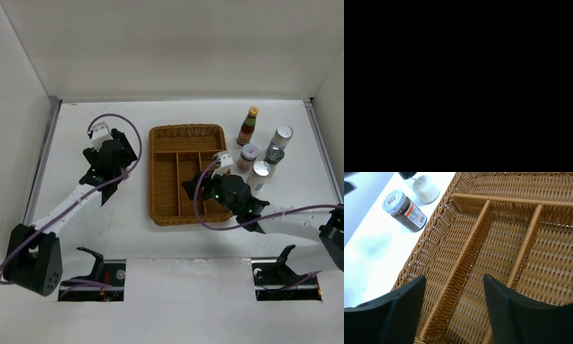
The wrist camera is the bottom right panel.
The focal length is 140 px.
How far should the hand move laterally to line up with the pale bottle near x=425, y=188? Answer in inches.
It's 3.2 in to the left.
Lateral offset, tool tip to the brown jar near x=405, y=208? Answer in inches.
Estimate: 4.6 in to the left.
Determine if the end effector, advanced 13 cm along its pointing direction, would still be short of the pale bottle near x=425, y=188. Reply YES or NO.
YES
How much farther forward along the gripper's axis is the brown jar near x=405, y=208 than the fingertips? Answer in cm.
Roughly 21.9 cm.
